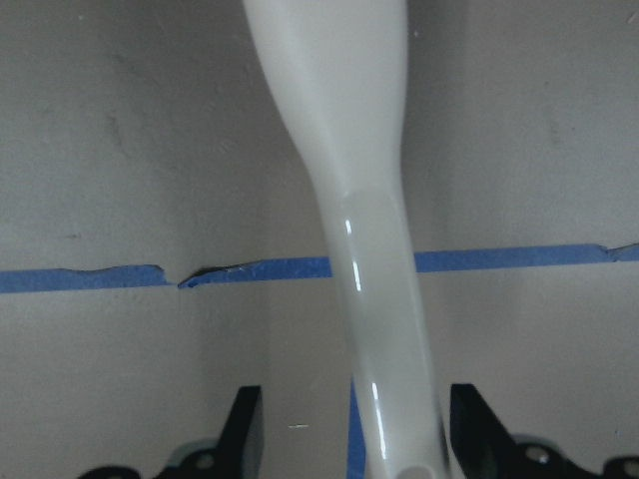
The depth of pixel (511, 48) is 16.4 centimeters.
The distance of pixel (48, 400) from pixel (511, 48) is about 24.2 centimeters.
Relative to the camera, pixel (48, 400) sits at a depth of 20.8 centimeters.
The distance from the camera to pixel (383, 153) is 11.7 centimeters.
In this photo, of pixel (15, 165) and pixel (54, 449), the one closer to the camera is pixel (15, 165).
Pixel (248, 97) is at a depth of 16.2 centimeters.
